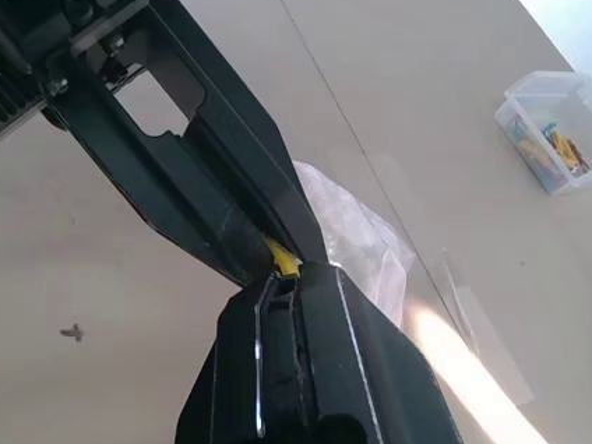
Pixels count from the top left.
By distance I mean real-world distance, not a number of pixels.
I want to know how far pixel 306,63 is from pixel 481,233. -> About 187 millimeters
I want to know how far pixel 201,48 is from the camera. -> About 118 millimeters
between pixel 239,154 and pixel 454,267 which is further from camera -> Pixel 454,267
